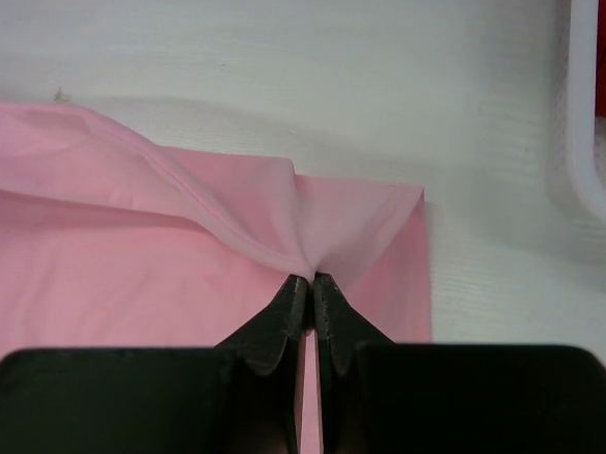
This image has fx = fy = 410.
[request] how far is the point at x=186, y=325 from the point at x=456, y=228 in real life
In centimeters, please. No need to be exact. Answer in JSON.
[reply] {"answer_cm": 22}
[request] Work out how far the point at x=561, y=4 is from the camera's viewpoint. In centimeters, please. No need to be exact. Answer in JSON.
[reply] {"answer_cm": 33}
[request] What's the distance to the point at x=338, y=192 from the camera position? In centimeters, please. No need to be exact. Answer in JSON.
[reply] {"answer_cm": 31}
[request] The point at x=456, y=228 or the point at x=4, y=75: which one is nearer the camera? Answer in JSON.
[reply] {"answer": "point at x=456, y=228"}
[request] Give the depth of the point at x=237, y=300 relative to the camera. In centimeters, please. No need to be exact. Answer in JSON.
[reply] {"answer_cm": 31}
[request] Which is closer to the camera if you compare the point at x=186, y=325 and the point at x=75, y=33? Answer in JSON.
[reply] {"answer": "point at x=186, y=325"}
